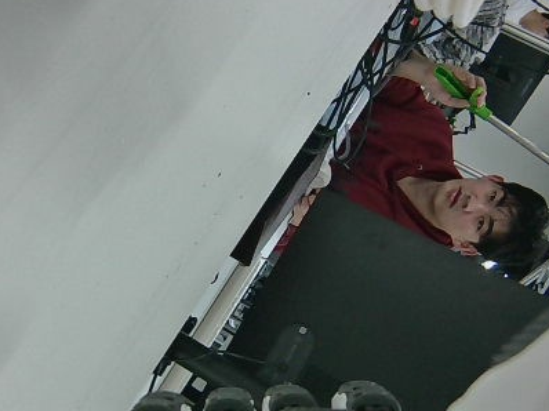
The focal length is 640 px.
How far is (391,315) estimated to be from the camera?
0.768 m

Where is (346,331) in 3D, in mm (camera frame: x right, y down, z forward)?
(87, 151, 768)

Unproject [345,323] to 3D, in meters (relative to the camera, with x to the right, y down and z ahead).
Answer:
(0.085, 0.142, 0.771)

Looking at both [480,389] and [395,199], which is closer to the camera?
[480,389]

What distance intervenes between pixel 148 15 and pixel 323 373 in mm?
571

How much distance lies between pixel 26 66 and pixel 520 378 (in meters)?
0.182

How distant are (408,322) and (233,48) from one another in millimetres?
488

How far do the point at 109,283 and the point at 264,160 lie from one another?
0.737 feet

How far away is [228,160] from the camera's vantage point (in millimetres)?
468

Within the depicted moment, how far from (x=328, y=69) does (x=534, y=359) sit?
1.739 feet

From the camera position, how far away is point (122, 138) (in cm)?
30.0

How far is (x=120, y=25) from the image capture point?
0.252 meters

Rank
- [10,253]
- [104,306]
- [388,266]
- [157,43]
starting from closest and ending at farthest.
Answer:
[10,253] < [157,43] < [104,306] < [388,266]

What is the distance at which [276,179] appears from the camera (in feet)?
2.095

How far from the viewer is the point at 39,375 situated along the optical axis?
346 millimetres

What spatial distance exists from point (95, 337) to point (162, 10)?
0.712ft

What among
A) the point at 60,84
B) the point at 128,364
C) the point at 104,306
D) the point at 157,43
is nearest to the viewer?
the point at 60,84

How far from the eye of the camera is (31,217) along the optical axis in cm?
26.0

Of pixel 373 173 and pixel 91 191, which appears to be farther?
pixel 373 173

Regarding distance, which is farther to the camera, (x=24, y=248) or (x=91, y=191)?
(x=91, y=191)

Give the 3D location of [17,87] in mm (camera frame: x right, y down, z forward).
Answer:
(-87, -40, 213)

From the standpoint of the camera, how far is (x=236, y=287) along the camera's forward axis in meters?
1.085

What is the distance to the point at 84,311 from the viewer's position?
0.361 meters
